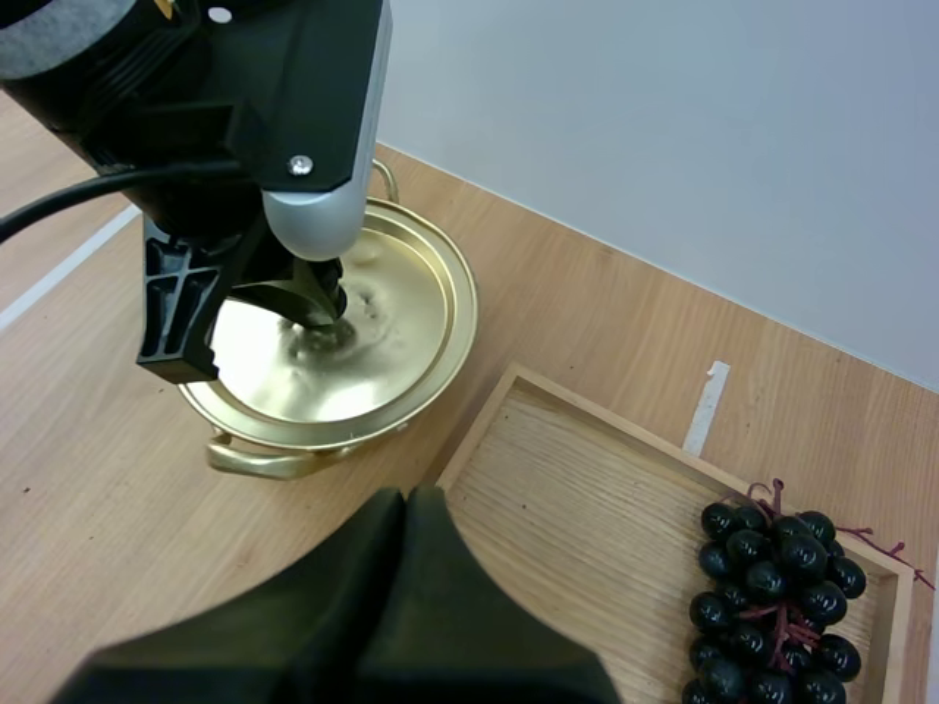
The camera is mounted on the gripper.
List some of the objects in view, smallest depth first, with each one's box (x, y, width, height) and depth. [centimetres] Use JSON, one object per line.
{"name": "black grape bunch", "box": [682, 503, 185, 201], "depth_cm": 28.0}
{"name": "gold metal pot", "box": [180, 163, 298, 317], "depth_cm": 29.3}
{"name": "wooden tray", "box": [439, 367, 474, 337], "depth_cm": 33.8}

